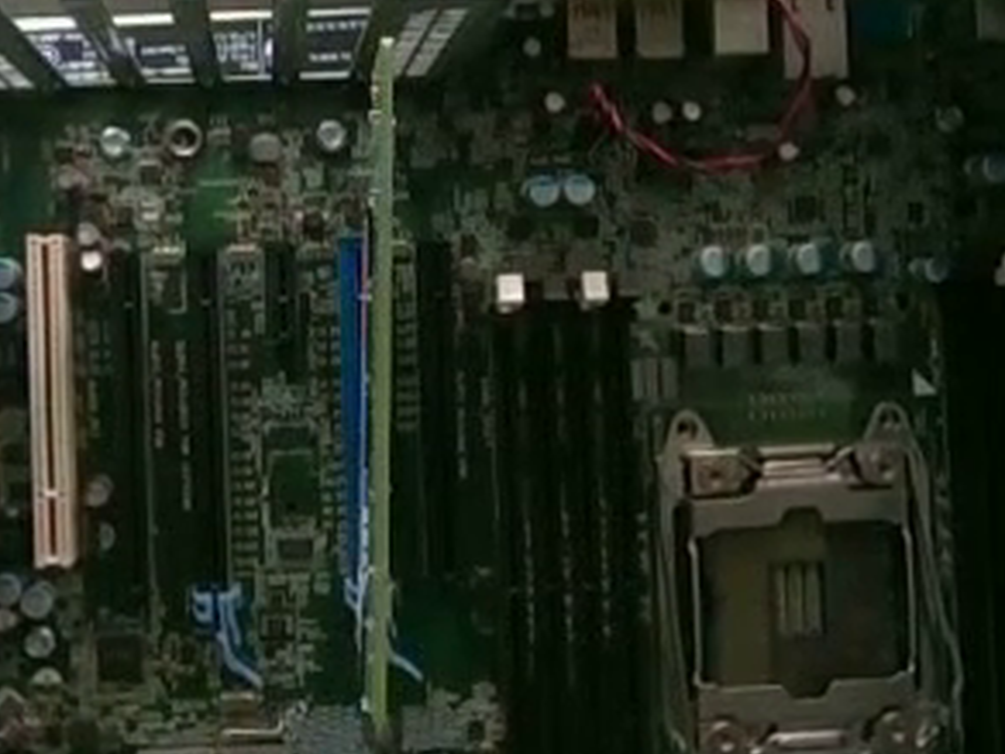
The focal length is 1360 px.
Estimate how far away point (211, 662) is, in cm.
35.9
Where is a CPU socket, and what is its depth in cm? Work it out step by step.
Location: (800, 556)
Opposite edges: (664, 603), (946, 592)
Apparent size = √((946 − 664)² + (603 − 592)²) = 282 px
True size ≈ 7.7 cm
Distance from the camera = focal length × true size ÷ apparent size = 1360 × 7.7 ÷ 282 = 37.1 cm
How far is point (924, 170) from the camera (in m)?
0.371
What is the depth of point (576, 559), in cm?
36.1
